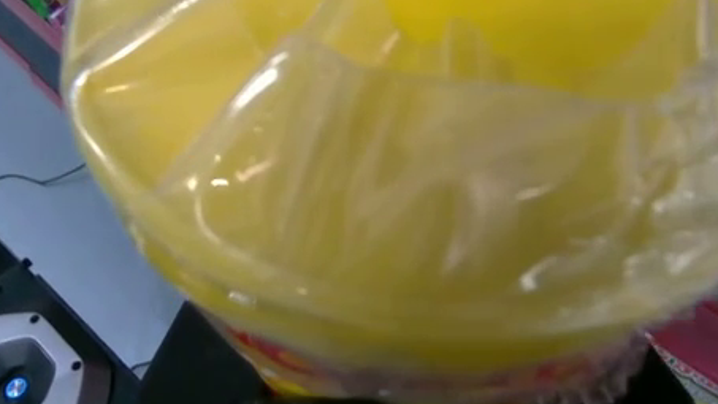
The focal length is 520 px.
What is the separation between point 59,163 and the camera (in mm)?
1401

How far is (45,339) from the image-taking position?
403 mm

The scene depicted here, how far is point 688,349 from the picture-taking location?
26.7cm

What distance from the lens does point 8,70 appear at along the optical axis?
155.7 centimetres

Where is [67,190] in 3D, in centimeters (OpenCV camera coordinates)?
(-80.7, -3.0, 139.5)

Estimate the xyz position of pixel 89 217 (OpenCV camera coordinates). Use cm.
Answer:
(-72.0, 4.3, 135.3)

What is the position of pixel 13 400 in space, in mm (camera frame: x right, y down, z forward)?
(-263, 151, 390)

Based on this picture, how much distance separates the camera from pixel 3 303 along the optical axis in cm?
42.5

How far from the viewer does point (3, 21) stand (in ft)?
5.04

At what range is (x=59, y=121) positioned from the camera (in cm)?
146.3

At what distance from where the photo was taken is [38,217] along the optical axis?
4.472 feet

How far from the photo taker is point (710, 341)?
0.26m

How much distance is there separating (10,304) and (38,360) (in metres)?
0.06
